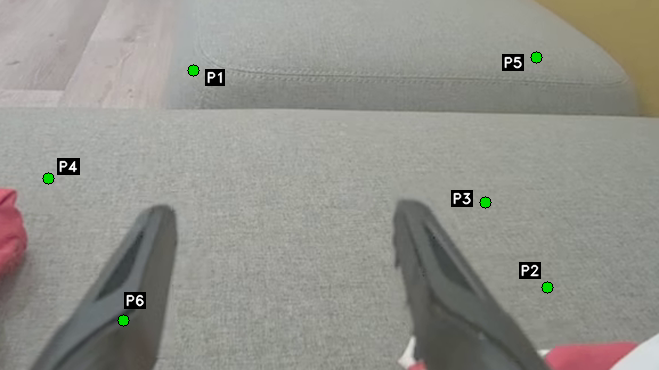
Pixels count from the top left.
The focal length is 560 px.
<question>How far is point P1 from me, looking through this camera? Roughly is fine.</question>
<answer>Roughly 0.62 meters</answer>
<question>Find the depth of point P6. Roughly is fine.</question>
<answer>Roughly 0.07 meters</answer>
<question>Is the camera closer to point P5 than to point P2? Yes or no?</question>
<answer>No</answer>
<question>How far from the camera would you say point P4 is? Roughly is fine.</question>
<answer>Roughly 0.32 meters</answer>
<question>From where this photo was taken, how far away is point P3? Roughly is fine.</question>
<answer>Roughly 0.34 meters</answer>
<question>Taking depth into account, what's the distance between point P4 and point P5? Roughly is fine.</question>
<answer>Roughly 0.57 meters</answer>
